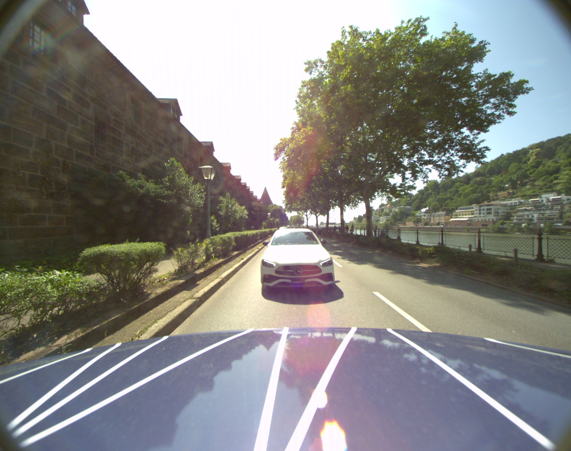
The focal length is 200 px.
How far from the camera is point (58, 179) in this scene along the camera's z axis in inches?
270

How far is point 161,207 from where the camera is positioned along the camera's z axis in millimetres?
9629

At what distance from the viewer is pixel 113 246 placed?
903cm

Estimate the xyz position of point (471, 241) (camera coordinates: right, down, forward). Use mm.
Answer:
(10058, 742, 10919)

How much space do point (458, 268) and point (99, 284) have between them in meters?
9.77

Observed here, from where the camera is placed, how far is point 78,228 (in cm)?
748

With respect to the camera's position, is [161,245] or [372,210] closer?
[161,245]

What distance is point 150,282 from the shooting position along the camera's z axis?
3601mm

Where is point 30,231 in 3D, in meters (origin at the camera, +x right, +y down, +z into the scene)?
(-7.78, 0.13, 6.09)

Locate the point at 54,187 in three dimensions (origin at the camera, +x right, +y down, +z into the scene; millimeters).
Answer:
(-7740, -1352, 6696)

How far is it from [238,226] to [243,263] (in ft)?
57.7

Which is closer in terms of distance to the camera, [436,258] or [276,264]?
[276,264]

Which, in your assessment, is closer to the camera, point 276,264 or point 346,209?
point 276,264

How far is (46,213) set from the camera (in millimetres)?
6502

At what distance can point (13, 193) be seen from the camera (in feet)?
18.7

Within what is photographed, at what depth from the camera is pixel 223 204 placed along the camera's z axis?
20324mm

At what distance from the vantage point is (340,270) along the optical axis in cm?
743

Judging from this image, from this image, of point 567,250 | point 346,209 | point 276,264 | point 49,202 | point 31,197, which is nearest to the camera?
point 276,264

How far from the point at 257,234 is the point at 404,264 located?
34.9 feet

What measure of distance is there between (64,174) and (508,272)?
14198mm

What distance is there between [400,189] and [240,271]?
26.4m

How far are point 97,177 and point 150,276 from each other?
24.7ft

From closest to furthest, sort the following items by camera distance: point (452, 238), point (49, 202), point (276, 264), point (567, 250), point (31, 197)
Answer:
1. point (276, 264)
2. point (31, 197)
3. point (49, 202)
4. point (567, 250)
5. point (452, 238)
